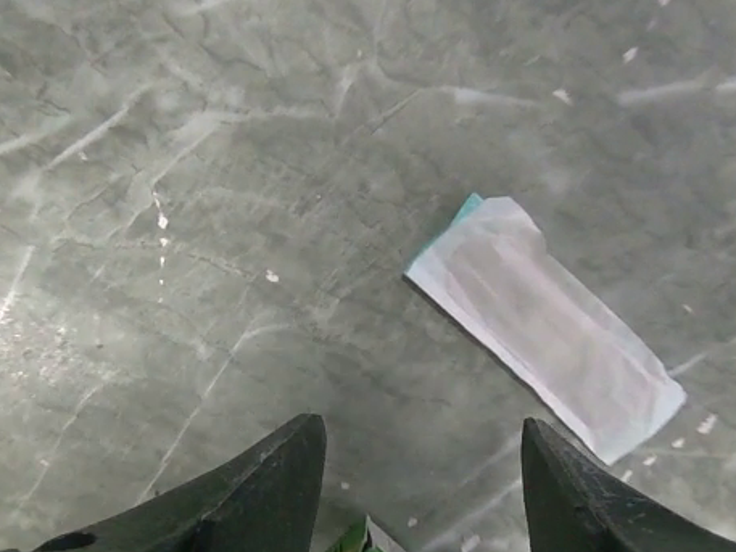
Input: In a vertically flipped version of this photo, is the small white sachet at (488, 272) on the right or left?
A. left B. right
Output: B.
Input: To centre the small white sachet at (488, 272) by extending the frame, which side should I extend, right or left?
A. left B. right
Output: B.
